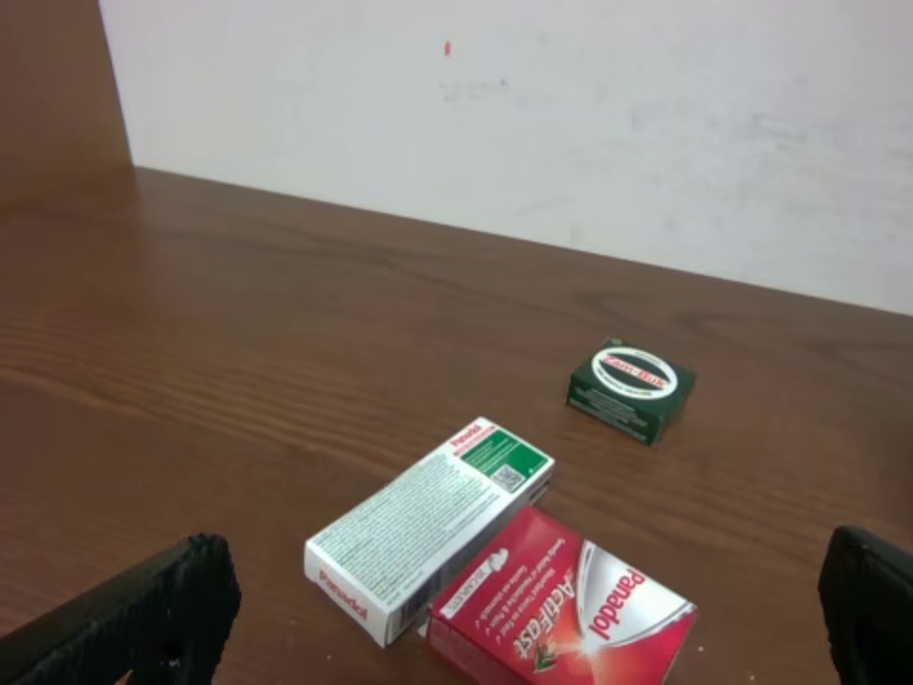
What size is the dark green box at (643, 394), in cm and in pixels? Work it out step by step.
Real span ~ 6.6 cm
Edges: (583, 365), (678, 412)
Span in pixels = sqrt((678 - 583)**2 + (412 - 365)**2) = 106 px
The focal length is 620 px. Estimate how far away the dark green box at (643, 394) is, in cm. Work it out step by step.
Depth = focal length * real span / span in pixels = 620 * 6.6 / 106 = 38.6 cm
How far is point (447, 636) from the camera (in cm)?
23.9
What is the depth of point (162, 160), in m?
0.670
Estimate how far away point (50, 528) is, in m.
0.282
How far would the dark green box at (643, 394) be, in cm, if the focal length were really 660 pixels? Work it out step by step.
Depth = focal length * real span / span in pixels = 660 * 6.6 / 106 = 41.1 cm
